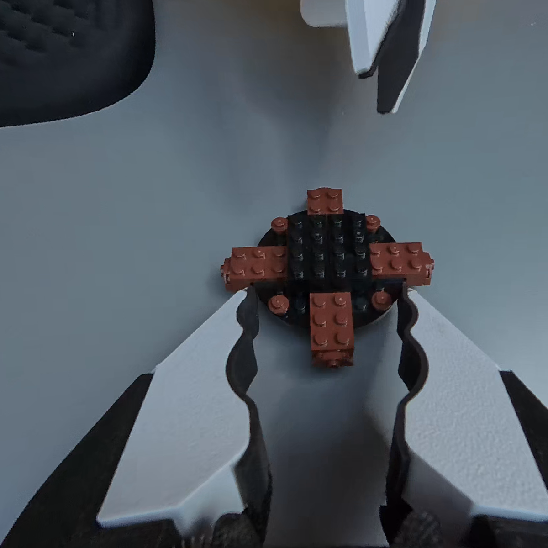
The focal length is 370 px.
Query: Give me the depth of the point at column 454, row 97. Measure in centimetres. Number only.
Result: 20.7
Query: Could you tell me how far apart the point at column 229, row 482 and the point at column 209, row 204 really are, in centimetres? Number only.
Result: 14.6
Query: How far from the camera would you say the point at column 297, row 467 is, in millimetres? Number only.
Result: 132
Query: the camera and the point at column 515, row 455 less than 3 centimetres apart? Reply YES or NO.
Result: NO
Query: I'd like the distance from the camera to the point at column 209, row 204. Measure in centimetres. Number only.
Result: 19.2
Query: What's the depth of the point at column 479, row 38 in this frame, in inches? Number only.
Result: 8.9
